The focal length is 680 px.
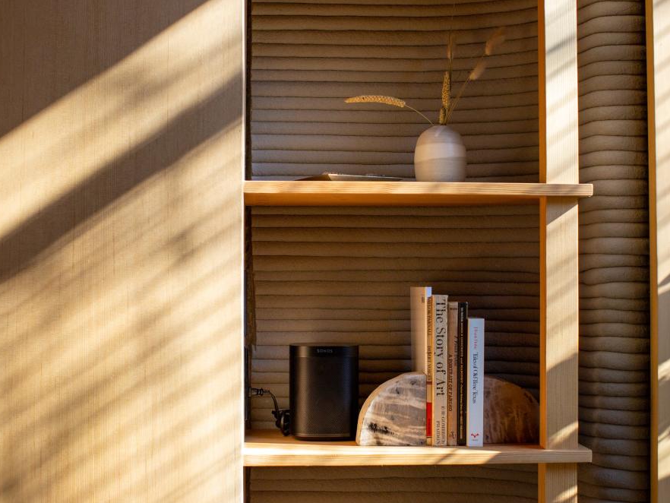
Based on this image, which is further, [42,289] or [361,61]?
[361,61]

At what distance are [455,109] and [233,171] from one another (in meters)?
0.67

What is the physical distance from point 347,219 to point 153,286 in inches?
22.0

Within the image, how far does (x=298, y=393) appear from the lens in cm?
141

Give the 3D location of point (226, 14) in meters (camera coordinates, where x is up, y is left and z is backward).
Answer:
(0.45, 0.21, -1.28)

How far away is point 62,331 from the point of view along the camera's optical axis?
1247mm

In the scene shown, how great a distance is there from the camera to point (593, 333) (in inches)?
60.5

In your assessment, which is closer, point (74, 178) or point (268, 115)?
point (74, 178)

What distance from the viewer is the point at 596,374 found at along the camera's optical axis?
1.52 m

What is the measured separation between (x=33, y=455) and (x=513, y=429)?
36.4 inches

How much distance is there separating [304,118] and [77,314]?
0.73 m

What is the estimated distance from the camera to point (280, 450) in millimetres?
1306

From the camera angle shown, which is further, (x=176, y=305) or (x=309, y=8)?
(x=309, y=8)

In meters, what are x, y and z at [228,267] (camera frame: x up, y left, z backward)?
(-0.03, 0.20, -1.26)

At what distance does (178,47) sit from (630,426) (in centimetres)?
125

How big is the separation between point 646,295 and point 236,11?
1.08m

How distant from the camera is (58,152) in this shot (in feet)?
4.14

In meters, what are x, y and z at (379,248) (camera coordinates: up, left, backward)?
(0.01, -0.11, -1.65)

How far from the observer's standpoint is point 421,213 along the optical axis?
5.46 ft

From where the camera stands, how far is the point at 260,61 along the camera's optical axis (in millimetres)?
1661

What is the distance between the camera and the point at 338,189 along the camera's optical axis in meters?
1.30
